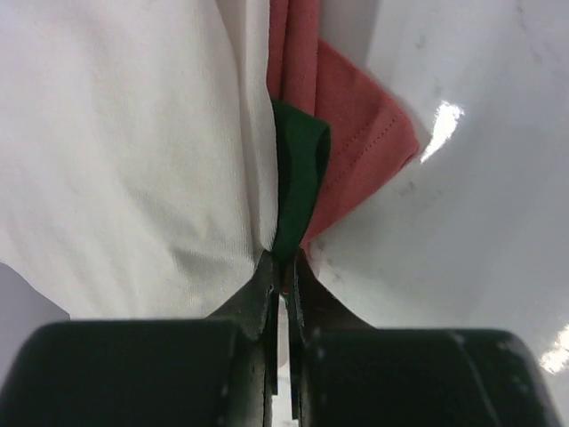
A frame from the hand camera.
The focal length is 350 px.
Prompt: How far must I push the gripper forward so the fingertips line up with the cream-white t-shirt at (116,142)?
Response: approximately 2.5 inches

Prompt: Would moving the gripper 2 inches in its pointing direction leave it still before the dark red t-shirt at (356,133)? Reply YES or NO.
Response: NO

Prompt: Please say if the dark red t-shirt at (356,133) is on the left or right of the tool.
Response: right

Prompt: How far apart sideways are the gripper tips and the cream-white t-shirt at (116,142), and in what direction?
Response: left 3.5 inches

